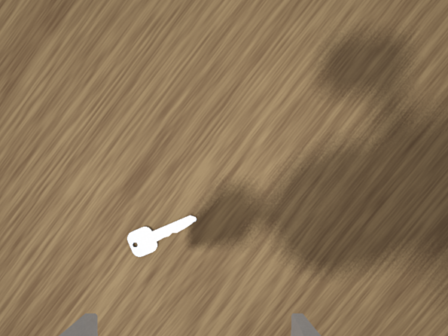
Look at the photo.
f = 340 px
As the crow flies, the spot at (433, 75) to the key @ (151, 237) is 22.5 centimetres.
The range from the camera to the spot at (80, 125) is 24.8 centimetres.
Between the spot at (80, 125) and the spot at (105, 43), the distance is 6.1 centimetres.
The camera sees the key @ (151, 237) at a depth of 24.4 centimetres.
